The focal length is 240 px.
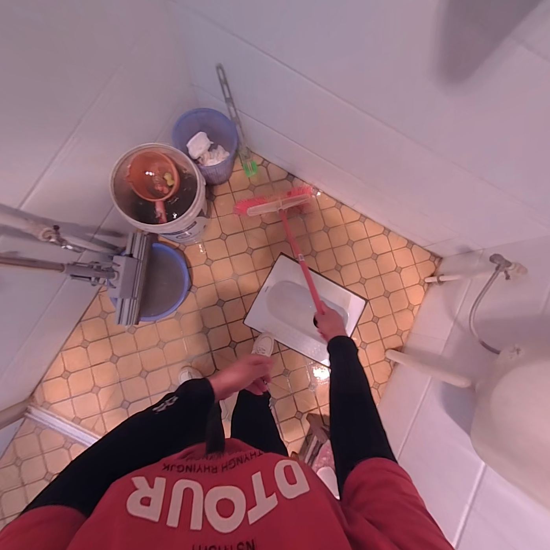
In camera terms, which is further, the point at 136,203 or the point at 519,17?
the point at 136,203

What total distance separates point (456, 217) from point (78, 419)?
1942 mm

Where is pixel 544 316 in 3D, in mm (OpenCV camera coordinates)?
(837, 129, 746)

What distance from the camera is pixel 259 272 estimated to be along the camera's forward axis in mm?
1249

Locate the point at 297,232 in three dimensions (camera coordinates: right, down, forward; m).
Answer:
(0.121, -0.226, 1.283)

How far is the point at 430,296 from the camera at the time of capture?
1282 millimetres

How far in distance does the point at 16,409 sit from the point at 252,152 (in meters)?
1.599

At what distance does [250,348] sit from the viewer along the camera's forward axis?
1.207 m

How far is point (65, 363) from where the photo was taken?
44.33 inches

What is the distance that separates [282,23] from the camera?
0.737 metres

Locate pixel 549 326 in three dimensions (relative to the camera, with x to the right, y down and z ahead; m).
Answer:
(0.824, 0.156, 0.722)

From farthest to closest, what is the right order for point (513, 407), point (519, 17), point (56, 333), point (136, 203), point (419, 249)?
point (419, 249) > point (56, 333) > point (136, 203) > point (513, 407) > point (519, 17)

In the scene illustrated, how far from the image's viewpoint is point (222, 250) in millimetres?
1243

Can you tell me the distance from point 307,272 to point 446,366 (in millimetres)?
704

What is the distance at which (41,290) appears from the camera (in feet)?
2.838

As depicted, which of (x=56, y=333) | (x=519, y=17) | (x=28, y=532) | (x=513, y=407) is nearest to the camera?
(x=28, y=532)

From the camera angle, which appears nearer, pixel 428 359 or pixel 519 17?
pixel 519 17

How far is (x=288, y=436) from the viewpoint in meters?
1.182

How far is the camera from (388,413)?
3.650ft

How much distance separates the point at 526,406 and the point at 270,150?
52.08 inches

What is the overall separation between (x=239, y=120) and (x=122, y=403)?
4.653ft

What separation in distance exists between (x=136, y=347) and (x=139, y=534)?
112.7 cm

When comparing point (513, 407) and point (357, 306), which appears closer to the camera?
point (513, 407)
